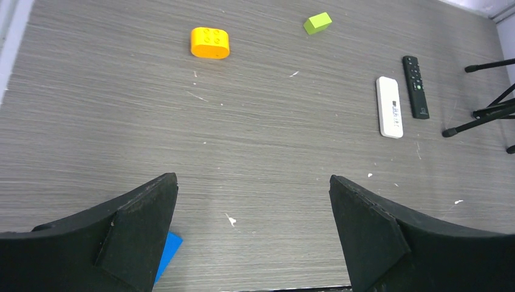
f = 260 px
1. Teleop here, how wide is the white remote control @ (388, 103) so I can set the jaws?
~4.8 centimetres
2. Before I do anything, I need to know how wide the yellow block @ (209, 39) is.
~6.1 centimetres
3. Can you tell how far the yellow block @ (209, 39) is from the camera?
~42.0 centimetres
